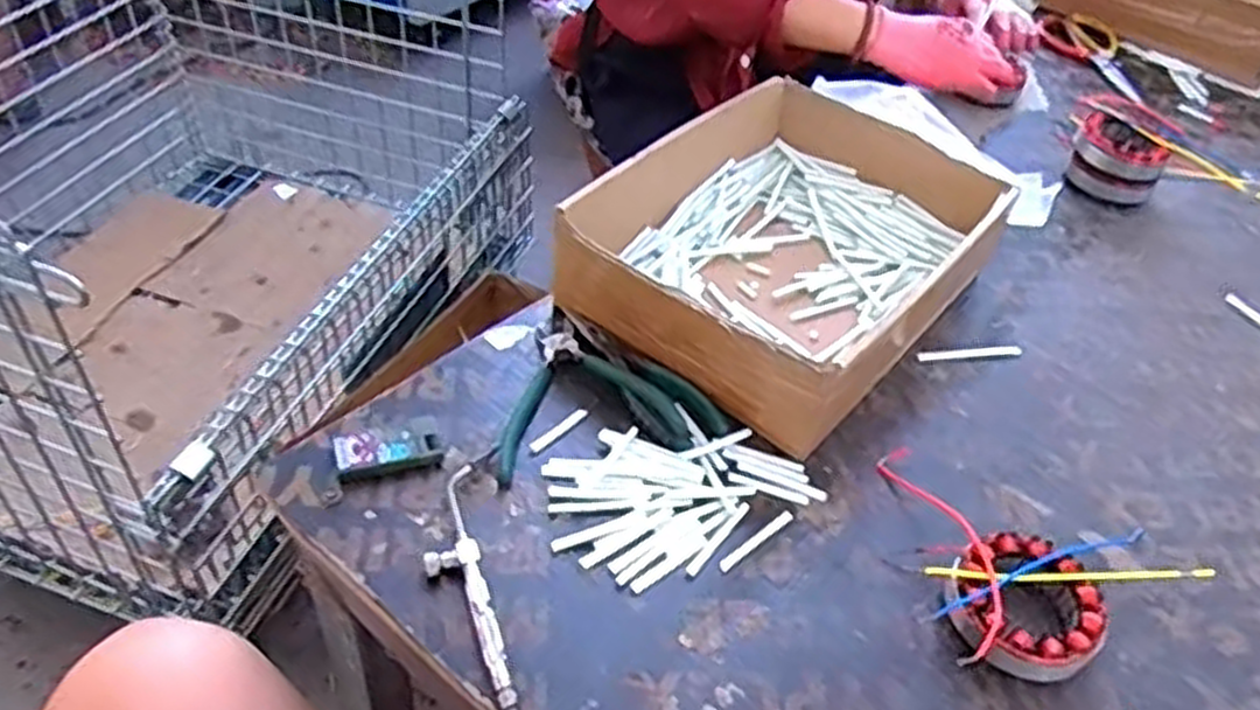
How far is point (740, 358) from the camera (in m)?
0.715
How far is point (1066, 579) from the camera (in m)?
0.575
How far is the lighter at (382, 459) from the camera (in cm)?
60.9
